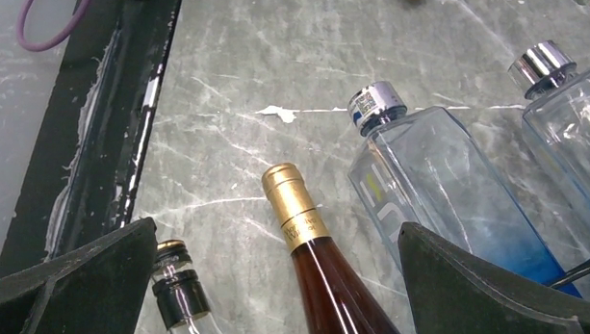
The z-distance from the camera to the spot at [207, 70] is 40 cm.
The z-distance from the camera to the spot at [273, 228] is 33 cm.
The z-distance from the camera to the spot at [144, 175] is 37 cm.
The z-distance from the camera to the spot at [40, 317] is 8 cm.
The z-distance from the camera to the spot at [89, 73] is 42 cm.
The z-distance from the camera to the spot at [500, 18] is 36 cm.
